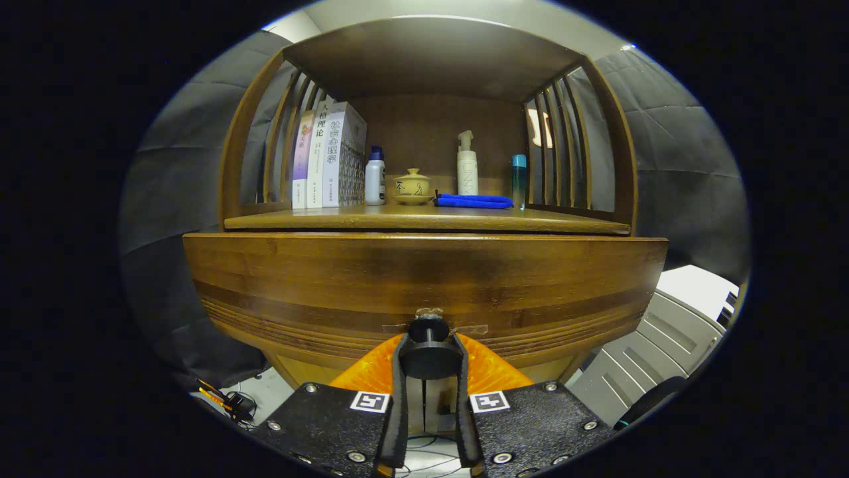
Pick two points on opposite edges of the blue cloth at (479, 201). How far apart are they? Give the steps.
Physical size ≈ 13.5 cm
Opposite edges: (436, 199), (513, 203)
Size in pixels = √((513 - 436)² + (203 - 199)²) = 77 px
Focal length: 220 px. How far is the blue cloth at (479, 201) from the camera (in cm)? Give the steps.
Distance = focal length × physical size / size in pixels = 220 × 13.5 / 77 = 38.6 cm
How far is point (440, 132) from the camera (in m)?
0.475
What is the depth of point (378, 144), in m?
0.478
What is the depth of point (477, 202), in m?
0.361
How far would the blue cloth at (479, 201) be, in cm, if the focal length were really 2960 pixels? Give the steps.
Distance = focal length × physical size / size in pixels = 2960 × 13.5 / 77 = 519.0 cm
